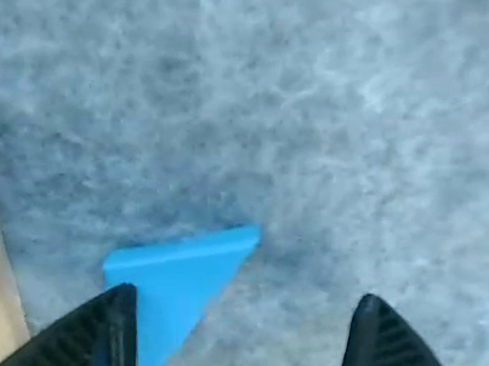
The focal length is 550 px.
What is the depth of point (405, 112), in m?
0.106
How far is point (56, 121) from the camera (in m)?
0.109
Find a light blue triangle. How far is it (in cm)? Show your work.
Position in the image: (178, 276)
Endpoints: (127, 248), (204, 307)
Size in the image = √((204 - 127)² + (307 - 248)²) = 97 px
Real size ≈ 2.0 cm
Distance from the camera = focal length · real size / size in the image = 550 · 2.0 / 97 = 11.3 cm
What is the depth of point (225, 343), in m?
0.129
